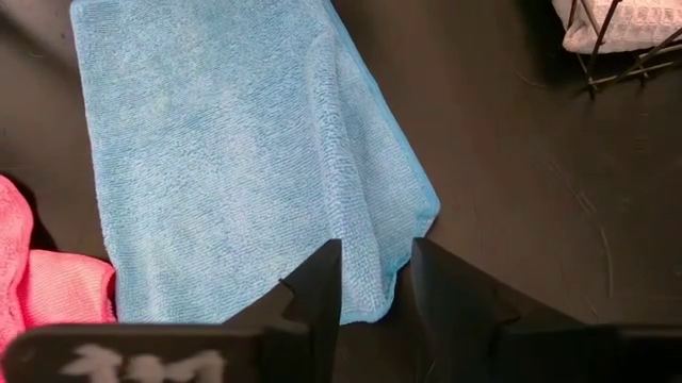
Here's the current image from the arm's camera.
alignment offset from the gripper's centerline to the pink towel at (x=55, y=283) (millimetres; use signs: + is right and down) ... -184, 68
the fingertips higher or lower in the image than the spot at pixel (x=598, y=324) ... higher
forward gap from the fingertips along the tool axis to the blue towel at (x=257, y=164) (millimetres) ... 104
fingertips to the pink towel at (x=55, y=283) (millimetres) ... 212
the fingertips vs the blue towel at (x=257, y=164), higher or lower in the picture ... lower
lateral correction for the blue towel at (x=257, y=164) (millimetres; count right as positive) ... -62
